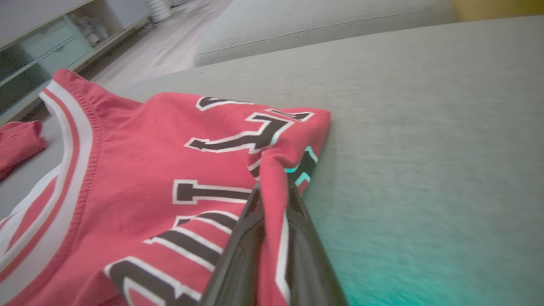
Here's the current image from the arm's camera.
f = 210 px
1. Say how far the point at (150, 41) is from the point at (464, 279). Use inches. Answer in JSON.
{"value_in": 110.9}
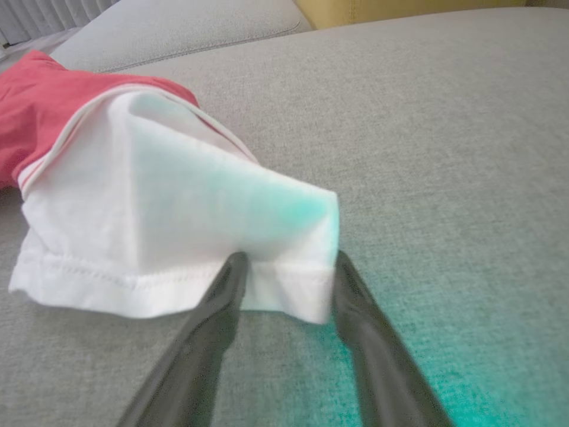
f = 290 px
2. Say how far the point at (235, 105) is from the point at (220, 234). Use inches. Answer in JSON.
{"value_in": 4.6}
